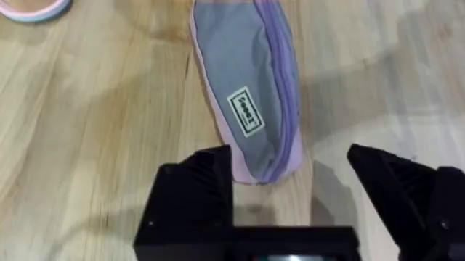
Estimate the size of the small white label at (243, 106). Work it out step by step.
Real span ≈ 3.7 cm
Opposite edges: (236, 91), (256, 132)
Apparent span = √((256 - 236)² + (132 - 91)²) = 46 px
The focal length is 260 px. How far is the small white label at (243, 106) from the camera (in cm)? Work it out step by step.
Distance from the camera = focal length × real span / apparent span = 260 × 3.7 / 46 = 20.9 cm
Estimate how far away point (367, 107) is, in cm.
29.5
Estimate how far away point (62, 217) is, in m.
0.226
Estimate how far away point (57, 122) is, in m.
0.255
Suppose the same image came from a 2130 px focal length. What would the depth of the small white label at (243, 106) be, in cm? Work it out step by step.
Distance from the camera = focal length × real span / apparent span = 2130 × 3.7 / 46 = 171.3 cm
